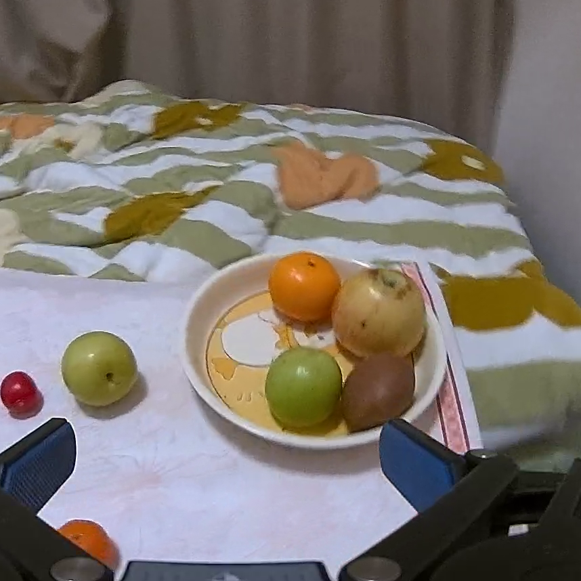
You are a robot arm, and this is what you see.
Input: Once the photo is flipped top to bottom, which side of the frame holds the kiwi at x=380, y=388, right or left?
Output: right
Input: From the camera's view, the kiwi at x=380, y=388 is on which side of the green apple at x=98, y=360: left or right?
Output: right
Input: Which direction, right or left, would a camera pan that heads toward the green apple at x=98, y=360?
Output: left
